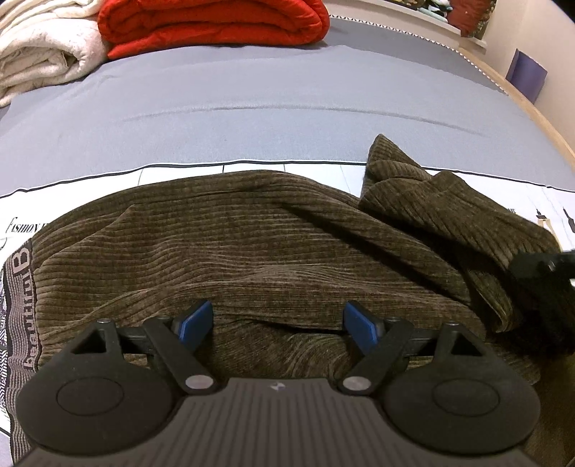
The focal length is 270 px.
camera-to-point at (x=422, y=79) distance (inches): 20.8
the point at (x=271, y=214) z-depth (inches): 9.4
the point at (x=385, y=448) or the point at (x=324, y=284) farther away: point at (x=324, y=284)
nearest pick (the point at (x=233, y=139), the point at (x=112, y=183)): point at (x=112, y=183)
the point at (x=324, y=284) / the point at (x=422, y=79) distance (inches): 26.3
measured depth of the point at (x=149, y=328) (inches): 3.5
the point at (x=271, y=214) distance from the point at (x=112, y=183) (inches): 7.9
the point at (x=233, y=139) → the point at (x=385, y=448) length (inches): 13.3
